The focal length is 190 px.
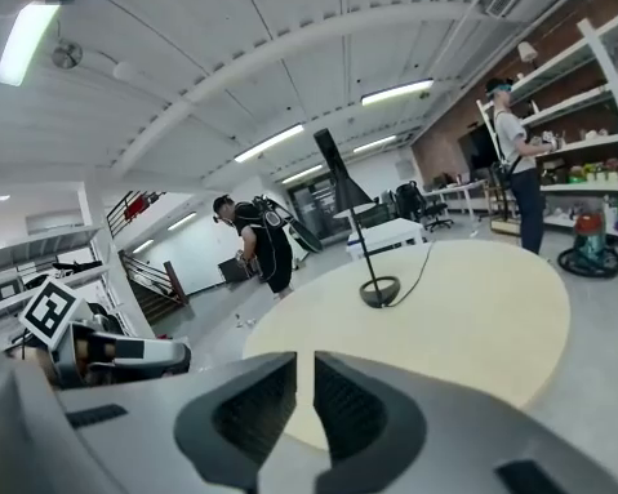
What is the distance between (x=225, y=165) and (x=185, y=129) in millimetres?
1635

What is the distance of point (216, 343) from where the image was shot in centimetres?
234.9

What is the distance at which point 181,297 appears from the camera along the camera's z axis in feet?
14.530

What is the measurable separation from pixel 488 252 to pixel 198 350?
10.360 ft

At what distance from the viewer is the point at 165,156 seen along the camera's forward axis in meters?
2.517

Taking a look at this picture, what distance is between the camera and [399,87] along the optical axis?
226.7 centimetres

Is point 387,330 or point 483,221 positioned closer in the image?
point 387,330

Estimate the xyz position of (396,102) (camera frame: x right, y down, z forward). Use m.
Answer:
(1.822, -3.030, 3.353)

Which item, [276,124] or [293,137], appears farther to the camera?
[293,137]

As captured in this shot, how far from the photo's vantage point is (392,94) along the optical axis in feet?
7.903

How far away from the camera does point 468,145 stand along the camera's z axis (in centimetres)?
282.2

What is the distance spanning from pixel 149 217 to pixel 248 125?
372.9cm

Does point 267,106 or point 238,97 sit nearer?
point 238,97

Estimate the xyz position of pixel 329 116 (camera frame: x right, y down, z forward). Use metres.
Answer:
(0.389, -2.461, 3.289)

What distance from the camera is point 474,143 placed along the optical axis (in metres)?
2.675

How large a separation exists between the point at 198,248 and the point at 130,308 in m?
3.368

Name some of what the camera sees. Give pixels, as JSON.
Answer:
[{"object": "lamp", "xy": [370, 259]}]

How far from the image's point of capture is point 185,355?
0.166 m
